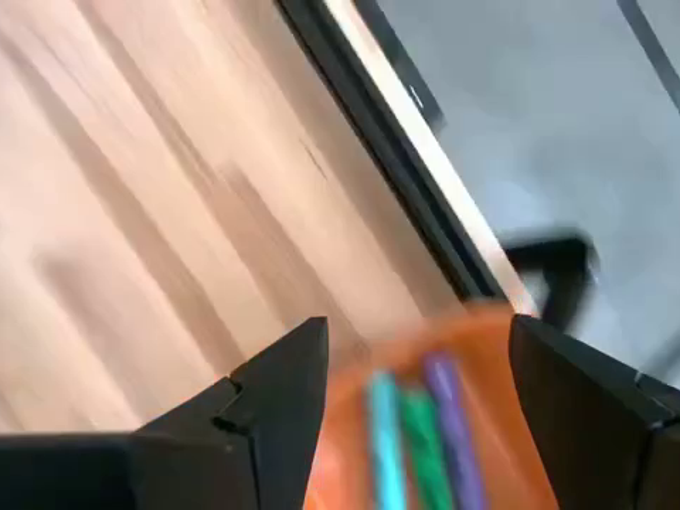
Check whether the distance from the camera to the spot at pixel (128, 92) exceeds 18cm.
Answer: Yes
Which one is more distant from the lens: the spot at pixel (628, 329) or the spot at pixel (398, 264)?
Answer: The spot at pixel (628, 329)
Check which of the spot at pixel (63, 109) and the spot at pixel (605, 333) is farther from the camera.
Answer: The spot at pixel (605, 333)
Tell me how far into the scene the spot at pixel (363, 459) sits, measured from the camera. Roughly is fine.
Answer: 26cm
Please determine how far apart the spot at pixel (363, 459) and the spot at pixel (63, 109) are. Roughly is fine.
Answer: 25cm
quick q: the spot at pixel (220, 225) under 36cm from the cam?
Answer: Yes
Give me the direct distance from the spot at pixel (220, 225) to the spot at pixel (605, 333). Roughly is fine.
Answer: 133cm
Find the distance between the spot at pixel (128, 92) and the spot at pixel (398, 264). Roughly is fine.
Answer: 18cm
